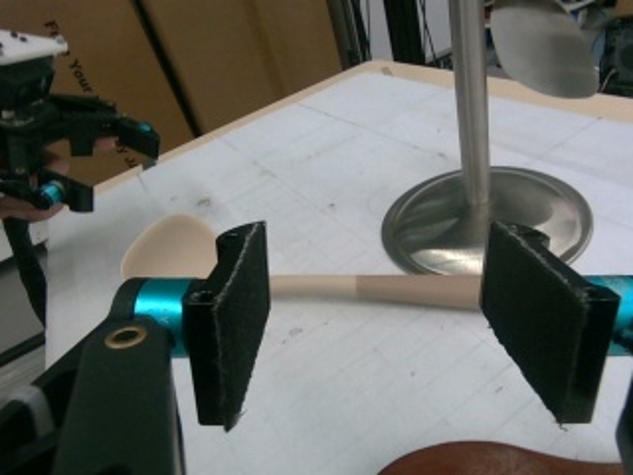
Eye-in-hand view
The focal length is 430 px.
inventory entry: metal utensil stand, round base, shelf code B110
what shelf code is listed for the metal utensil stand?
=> the shelf code listed is B110.
Find the distance between the spot at pixel x=378, y=291 and the camera. Report lengths in cm. Round it. Use a full sentence.
=> The spot at pixel x=378, y=291 sits 27 centimeters from the camera.
Say which is more distant from the camera: the spot at pixel x=475, y=280 or the spot at pixel x=192, y=50. Use a full sentence.
=> Of the spot at pixel x=475, y=280 and the spot at pixel x=192, y=50, the one sitting further away is the spot at pixel x=192, y=50.
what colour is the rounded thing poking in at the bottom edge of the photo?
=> it's a reddish brown.
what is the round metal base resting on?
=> the white tabletop
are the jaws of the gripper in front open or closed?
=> open
